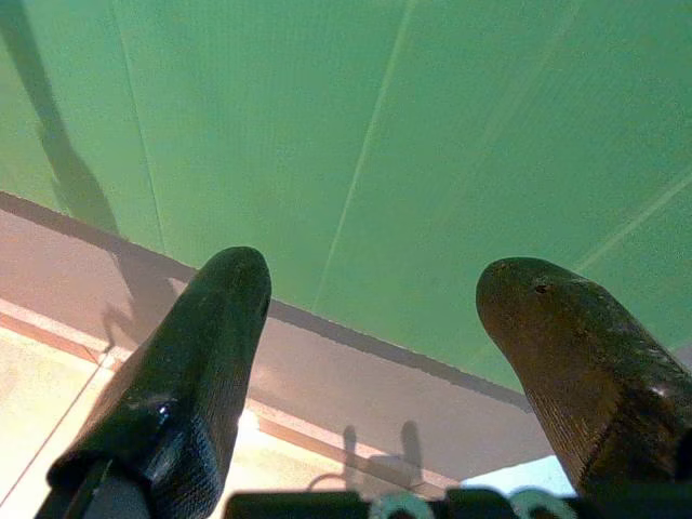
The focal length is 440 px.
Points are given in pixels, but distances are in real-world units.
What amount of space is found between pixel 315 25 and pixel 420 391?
0.293 metres

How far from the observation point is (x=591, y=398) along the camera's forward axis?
6.4 cm

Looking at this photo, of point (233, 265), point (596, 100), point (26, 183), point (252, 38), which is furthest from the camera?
point (26, 183)

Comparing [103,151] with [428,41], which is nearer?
[428,41]

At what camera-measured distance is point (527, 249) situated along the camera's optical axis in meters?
0.188

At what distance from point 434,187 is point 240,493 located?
0.148 metres

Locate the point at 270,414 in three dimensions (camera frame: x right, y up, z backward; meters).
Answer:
(-0.105, -0.232, -0.616)

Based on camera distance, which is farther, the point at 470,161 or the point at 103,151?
the point at 103,151

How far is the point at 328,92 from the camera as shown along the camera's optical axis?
164mm

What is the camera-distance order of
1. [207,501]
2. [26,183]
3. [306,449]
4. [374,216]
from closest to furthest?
[207,501]
[374,216]
[26,183]
[306,449]

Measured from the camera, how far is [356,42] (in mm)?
147

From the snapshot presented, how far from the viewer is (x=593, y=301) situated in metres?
0.072

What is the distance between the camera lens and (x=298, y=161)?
19.4cm

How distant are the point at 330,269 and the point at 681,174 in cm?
16.3

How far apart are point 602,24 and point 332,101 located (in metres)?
0.090

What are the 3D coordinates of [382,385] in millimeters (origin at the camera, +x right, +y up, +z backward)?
(33, -116, -376)

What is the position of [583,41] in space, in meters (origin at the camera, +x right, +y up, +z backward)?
(0.070, 0.062, -0.126)

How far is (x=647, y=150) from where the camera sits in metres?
0.142

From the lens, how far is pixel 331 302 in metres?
0.272

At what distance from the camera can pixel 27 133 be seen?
0.248m

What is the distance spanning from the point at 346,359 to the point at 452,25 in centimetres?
27.0

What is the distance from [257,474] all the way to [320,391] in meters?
0.315
